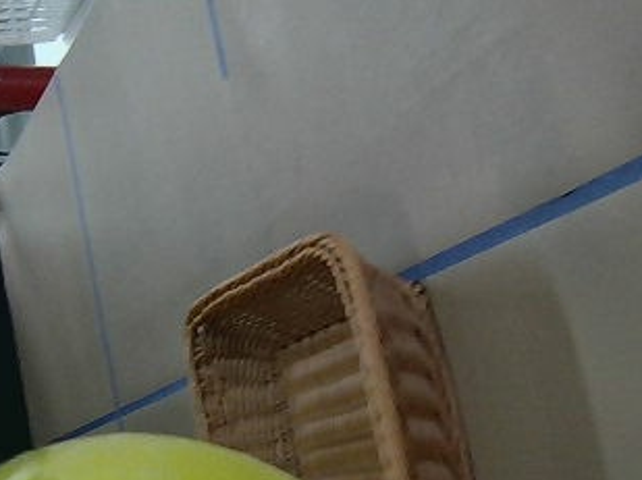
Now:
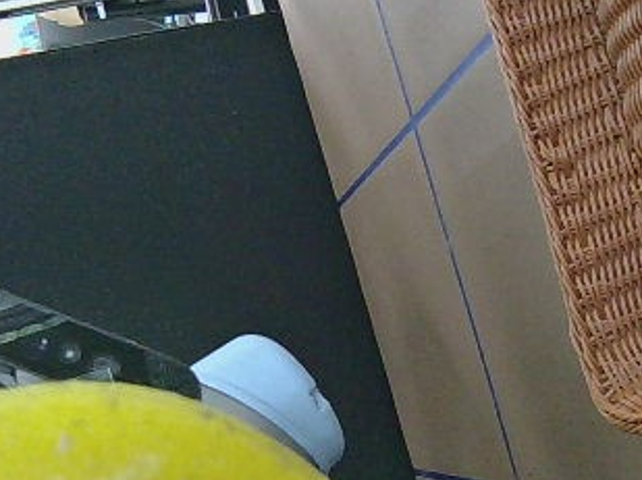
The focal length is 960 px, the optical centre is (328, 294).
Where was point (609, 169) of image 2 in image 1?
out of view
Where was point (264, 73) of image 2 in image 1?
out of view
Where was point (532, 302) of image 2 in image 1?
out of view
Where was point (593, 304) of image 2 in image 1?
out of view
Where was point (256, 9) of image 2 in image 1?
out of view
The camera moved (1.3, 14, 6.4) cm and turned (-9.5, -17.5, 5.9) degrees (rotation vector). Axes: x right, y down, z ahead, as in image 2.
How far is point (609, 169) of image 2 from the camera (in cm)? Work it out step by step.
In image 1: out of view, so can't triangulate
Depth by eye ≈ 60.8 cm
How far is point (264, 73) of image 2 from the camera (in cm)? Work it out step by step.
In image 1: out of view, so can't triangulate
Depth by eye ≈ 142.6 cm
